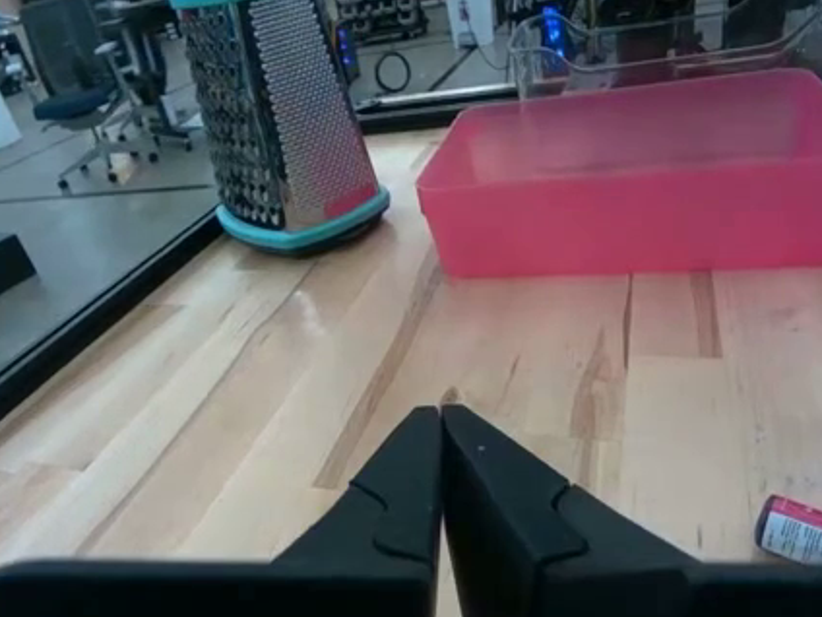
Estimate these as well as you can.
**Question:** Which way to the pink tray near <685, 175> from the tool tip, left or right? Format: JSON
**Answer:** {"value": "right"}

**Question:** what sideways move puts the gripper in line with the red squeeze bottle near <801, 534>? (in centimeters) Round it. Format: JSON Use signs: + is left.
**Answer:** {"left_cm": -13}

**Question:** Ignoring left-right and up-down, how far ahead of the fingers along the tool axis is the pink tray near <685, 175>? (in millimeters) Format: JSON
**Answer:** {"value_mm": 247}

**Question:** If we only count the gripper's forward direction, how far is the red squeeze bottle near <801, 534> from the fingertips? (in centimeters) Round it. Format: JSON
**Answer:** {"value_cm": 7}

